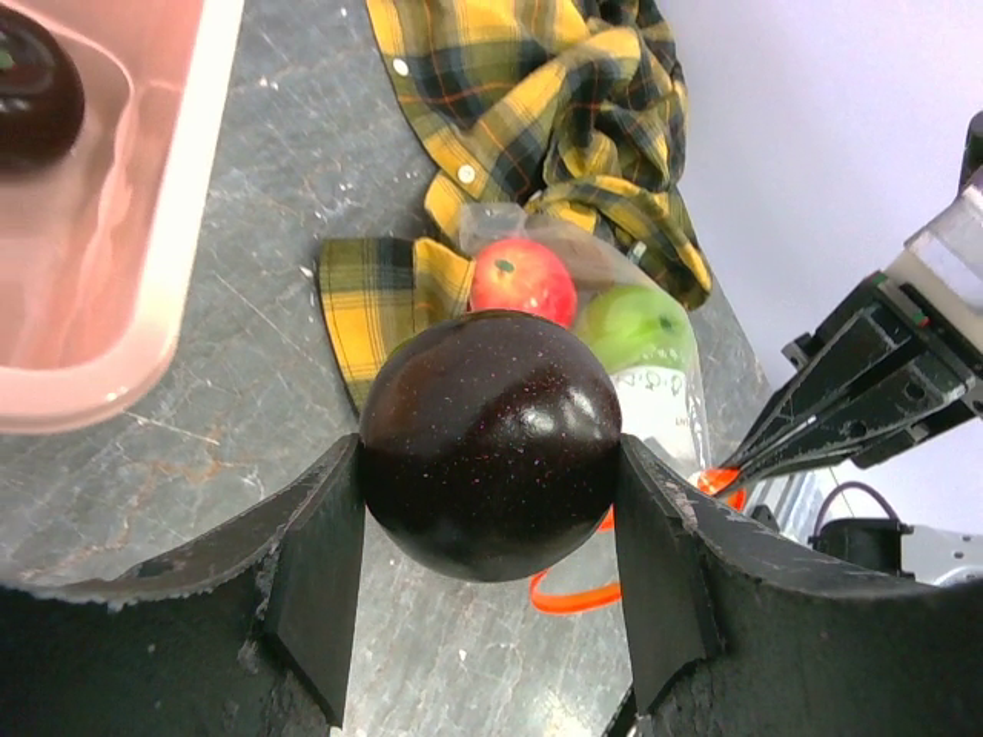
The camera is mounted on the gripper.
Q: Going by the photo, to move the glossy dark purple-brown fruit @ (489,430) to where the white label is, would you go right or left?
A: Right
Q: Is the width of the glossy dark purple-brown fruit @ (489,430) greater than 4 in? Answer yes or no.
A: No
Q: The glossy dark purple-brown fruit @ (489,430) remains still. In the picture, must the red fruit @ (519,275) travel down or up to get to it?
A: Down
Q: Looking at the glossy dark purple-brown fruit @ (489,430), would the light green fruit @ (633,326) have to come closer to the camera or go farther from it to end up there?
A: Closer
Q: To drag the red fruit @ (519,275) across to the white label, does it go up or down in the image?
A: Down
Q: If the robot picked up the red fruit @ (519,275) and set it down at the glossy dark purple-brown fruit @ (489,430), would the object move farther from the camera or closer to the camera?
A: Closer
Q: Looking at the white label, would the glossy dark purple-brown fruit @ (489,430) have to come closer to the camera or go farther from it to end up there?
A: Farther
